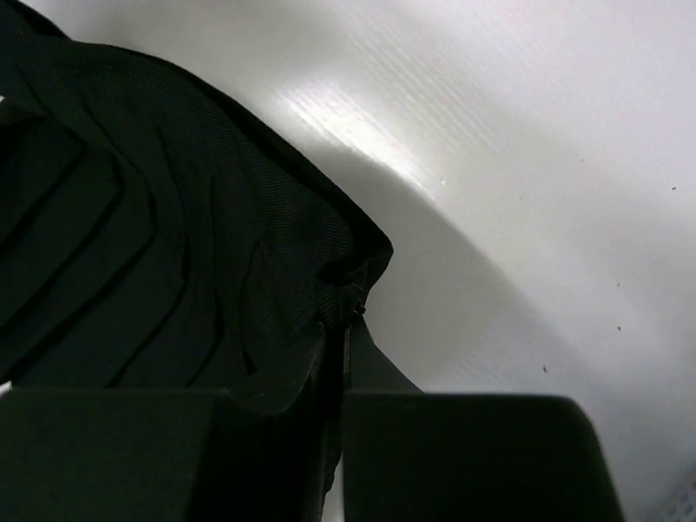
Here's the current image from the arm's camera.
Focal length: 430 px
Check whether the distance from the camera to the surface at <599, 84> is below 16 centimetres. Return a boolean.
False
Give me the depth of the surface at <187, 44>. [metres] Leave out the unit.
0.317
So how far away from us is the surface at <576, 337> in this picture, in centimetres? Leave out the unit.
26.7
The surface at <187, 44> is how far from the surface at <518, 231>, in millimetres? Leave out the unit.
274
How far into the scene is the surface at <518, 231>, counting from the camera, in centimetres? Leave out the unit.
26.9
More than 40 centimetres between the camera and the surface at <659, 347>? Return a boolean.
False
